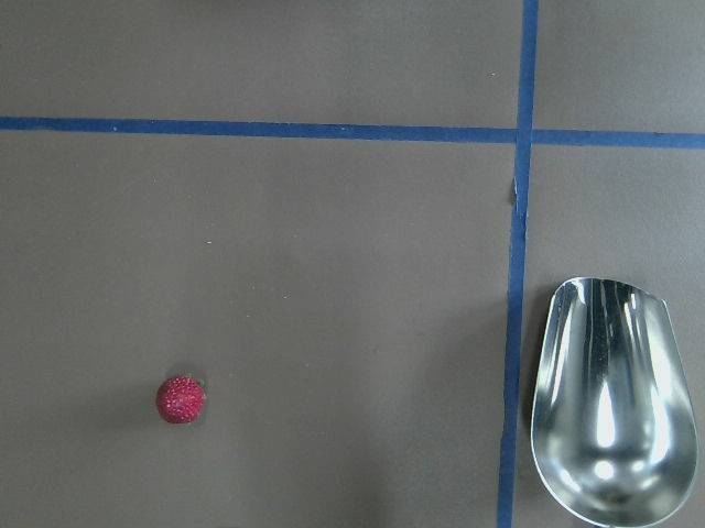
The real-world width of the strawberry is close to 1.2 inches.
